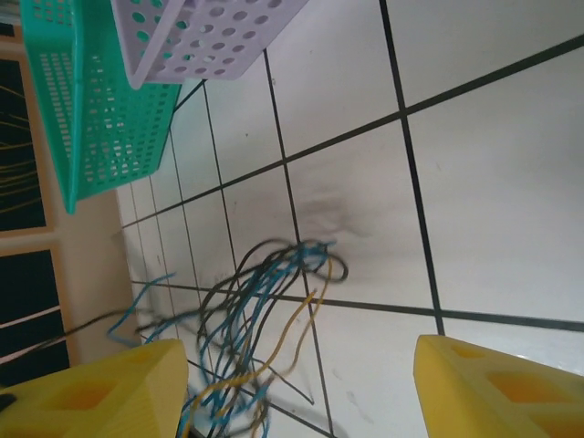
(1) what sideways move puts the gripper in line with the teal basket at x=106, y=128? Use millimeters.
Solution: Approximately 179 millimeters left.
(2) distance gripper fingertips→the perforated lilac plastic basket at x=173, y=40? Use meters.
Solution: 0.194 meters.
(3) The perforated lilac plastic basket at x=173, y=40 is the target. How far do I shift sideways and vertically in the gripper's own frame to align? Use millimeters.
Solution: Shift 71 millimeters left and 74 millimeters up.
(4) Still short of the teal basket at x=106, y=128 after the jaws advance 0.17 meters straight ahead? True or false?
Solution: true
